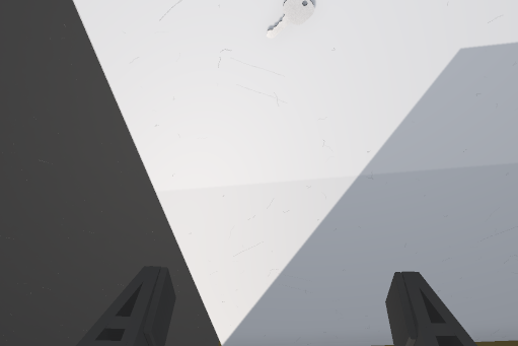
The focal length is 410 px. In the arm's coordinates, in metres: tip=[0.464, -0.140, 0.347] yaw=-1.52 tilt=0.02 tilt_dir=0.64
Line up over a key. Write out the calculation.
Key: at (293, 12)
Spot straight below the gripper: (289, 5)
Offset right in the image ≈ 0.004 m
Offset up in the image ≈ -0.005 m
Image right, in the arm's axes = (cos(yaw), sin(yaw)) = (cos(-1.52), sin(-1.52)) = (0.051, -0.999)
Image up, in the arm's axes = (-sin(yaw), cos(yaw)) = (0.999, 0.051)
Move = offset right × image right + offset up × image up = 0.004 × (0.051, -0.999) + (-0.005) × (0.999, 0.051) = (-0.005, -0.004) m
Target = tip + move = (0.464, -0.140) + (-0.005, -0.004) = (0.459, -0.144) m
Length of the move = √((-0.005)² + (-0.004)²) = 0.006 m
Already lined up (within 0.02 m)? 0.006 < 0.02, so yes
